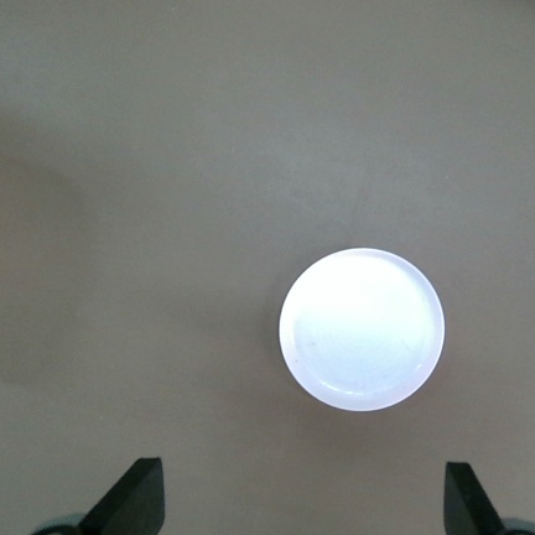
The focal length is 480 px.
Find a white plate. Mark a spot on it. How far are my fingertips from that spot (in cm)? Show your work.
Where the fingertips would meet: pixel (308, 473), depth: about 16.4 cm
White plate: pixel (363, 316), depth: about 55.0 cm
Ahead = object depth - fingertip depth = 55.0 - 16.4 = 38.6 cm
Right of the fingertips: about 3.8 cm
Down from the fingertips: about -4.0 cm
Distance = sqrt(ahead^2 + right^2 + down^2) = sqrt(38.6^2 + 3.8^2 + (-4.0)^2) = 39.0 cm
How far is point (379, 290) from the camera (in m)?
0.545
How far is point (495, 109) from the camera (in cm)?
52.9
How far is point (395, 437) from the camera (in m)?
0.571
